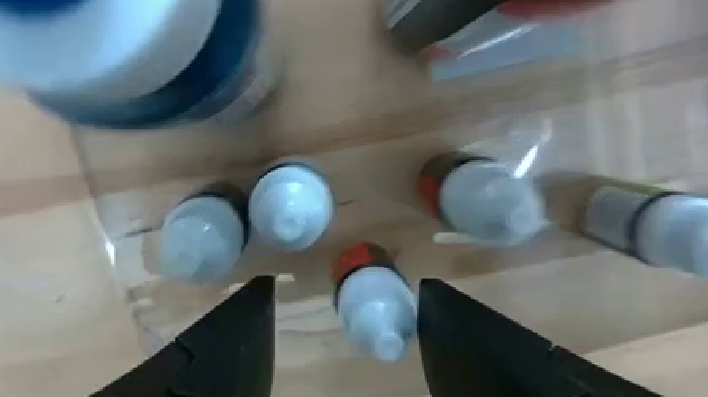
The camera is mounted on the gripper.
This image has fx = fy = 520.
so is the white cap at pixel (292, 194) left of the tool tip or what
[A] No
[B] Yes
B
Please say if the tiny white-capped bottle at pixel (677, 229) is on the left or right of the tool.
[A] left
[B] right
B
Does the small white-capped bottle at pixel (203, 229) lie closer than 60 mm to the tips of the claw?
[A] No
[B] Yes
B
